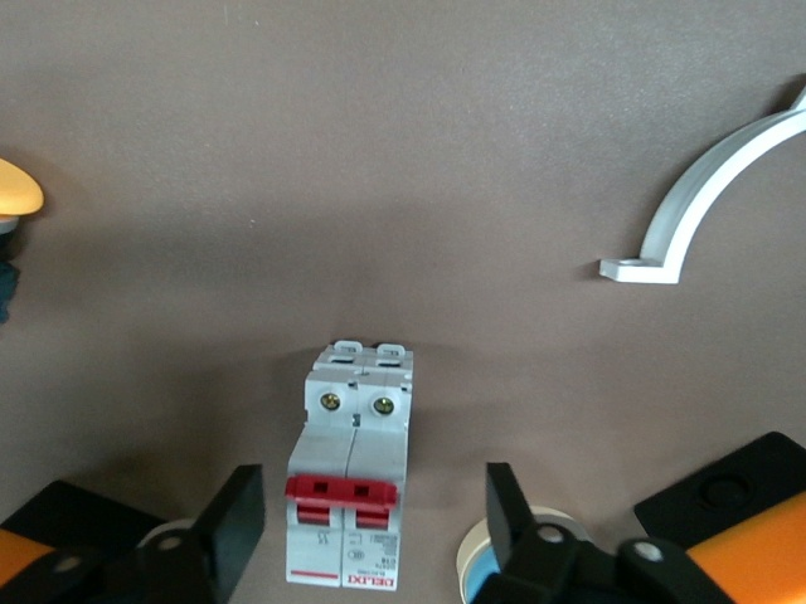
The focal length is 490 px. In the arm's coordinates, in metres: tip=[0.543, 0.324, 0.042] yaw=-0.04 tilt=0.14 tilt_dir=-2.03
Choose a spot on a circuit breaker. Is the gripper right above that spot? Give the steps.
Circuit breaker: pixel (349, 473)
Spot straight below the gripper: (373, 481)
Gap right in the picture ≈ -0.005 m
Gap up in the picture ≈ 0.014 m
Picture right, in the arm's axes = (cos(yaw), sin(yaw)) = (cos(-0.04), sin(-0.04)) = (0.999, -0.040)
Picture up, in the arm's axes = (-sin(yaw), cos(yaw)) = (0.040, 0.999)
Move = gap right · picture right + gap up · picture up = -0.005 · (0.999, -0.040) + 0.014 · (0.040, 0.999) = (-0.004, 0.014) m
Goal = tip + move = (0.543, 0.324) + (-0.004, 0.014) = (0.539, 0.338) m
Distance to move = √((-0.004)² + 0.014²) = 0.015 m
Lined up (within 0.02 m)? 0.015 < 0.02, so yes
